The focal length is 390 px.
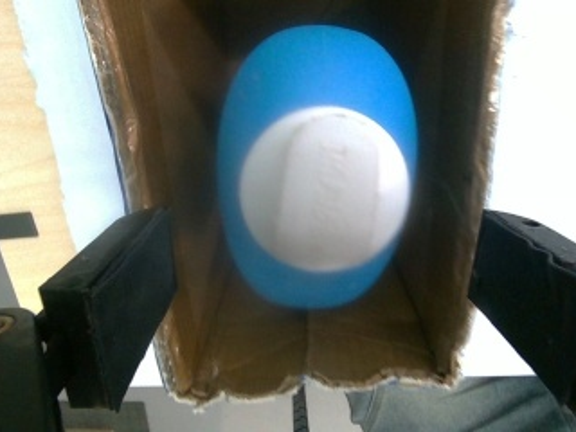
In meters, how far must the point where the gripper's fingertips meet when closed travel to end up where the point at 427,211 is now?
0.04

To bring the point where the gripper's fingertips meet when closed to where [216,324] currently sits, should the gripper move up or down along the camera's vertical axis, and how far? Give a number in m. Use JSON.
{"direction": "down", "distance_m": 0.037}

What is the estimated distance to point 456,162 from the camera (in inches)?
4.31

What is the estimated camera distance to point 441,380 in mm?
123

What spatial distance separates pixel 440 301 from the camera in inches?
4.92

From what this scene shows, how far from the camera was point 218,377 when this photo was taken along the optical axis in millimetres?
139

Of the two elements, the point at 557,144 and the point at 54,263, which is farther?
the point at 54,263

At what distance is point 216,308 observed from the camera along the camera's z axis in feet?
0.55

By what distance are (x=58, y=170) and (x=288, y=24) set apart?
0.20 metres

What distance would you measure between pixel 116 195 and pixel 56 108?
0.07m

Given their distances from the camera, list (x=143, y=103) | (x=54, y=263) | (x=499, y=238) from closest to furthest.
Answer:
(x=499, y=238) → (x=143, y=103) → (x=54, y=263)

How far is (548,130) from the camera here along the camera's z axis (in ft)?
0.83

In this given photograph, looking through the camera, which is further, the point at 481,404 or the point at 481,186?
the point at 481,404

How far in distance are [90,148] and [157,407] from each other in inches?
44.33

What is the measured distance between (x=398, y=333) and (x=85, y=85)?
0.25m

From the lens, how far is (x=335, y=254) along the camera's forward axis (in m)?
0.08

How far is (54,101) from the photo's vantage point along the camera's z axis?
26.3 cm

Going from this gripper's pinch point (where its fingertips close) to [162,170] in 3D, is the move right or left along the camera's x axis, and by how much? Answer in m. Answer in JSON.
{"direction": "left", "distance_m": 0.048}

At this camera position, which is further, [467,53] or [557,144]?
[557,144]

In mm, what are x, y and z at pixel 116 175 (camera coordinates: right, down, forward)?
(-123, -29, 278)

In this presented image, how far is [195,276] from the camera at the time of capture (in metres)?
0.15

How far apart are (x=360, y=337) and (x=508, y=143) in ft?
0.62

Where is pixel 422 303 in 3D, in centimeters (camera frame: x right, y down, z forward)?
(4.7, 3.1, 13.8)

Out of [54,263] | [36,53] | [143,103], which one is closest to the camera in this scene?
[143,103]

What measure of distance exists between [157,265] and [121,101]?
4.4 centimetres

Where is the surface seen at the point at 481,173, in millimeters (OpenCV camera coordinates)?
(50, -11, 101)

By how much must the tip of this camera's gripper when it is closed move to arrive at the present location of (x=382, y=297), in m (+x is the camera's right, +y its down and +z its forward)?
(0.028, 0.024, 0.038)
